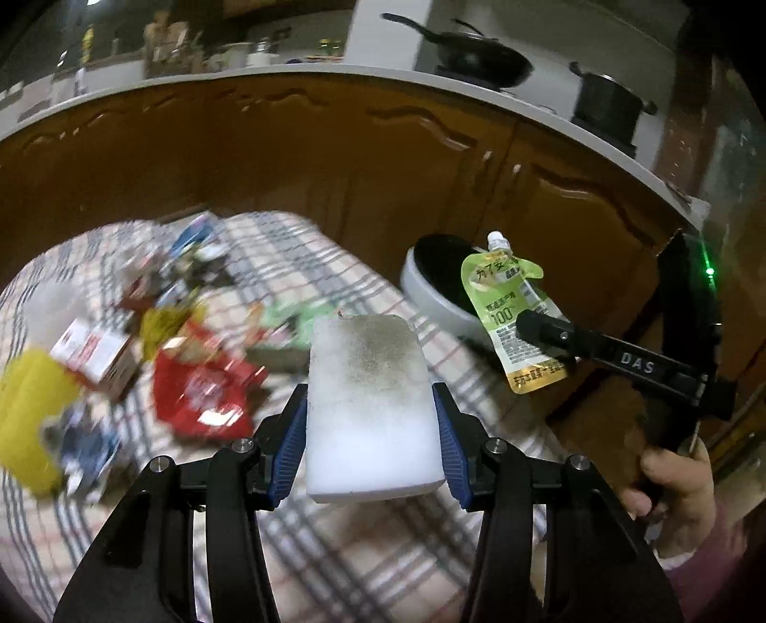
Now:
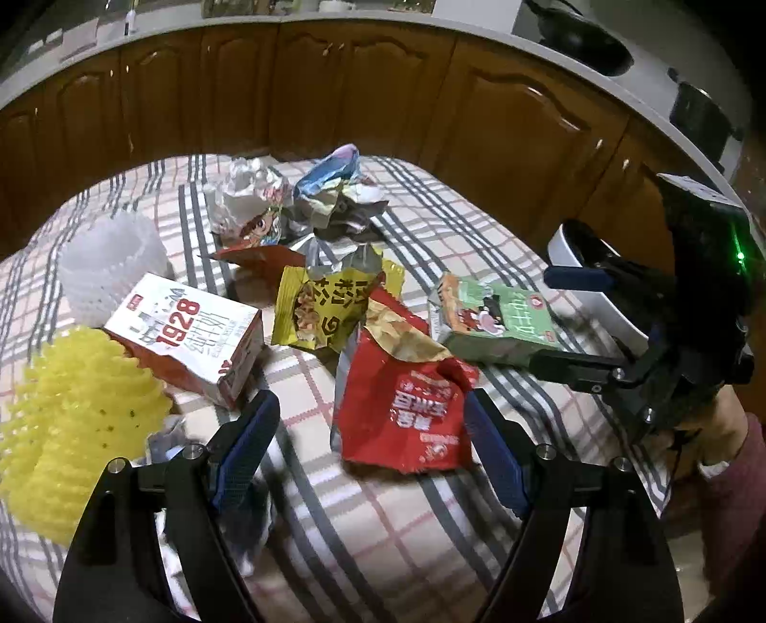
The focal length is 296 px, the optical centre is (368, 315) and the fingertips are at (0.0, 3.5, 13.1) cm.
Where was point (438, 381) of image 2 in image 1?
[209, 378]
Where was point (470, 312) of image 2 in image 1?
[266, 330]
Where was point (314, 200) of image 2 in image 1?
[177, 262]
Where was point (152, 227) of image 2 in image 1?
[81, 288]
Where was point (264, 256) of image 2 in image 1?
[141, 305]
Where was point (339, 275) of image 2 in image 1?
[160, 314]
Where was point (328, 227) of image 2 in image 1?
[193, 280]
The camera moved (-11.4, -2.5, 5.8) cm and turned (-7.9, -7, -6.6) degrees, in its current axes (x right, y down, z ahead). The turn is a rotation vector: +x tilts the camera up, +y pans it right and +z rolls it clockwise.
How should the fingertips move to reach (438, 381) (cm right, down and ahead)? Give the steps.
Same point in image 1: (209, 378)
Lens distortion: too large to triangulate
Depth ≈ 12.8 cm
Right of the camera ≈ 3.2 cm
Down from the camera ≈ 3.0 cm
From the fingertips = (right, down, depth) - fingertips = (3.2, 3.0, 12.8) - (0.0, 3.5, 13.1) = (3.2, -0.5, -0.3) cm
Between the fingers? maybe
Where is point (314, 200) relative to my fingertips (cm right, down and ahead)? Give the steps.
Same point in image 1: (177, 262)
Lens distortion: too large to triangulate
Depth ≈ 21.0 cm
Right of the camera ≈ -4.1 cm
Down from the camera ≈ -8.7 cm
From the fingertips = (right, down, depth) - fingertips = (-4.1, -8.7, 21.0) - (0.0, 3.5, 13.1) = (-4.1, -12.2, 7.9) cm
Between the fingers? no
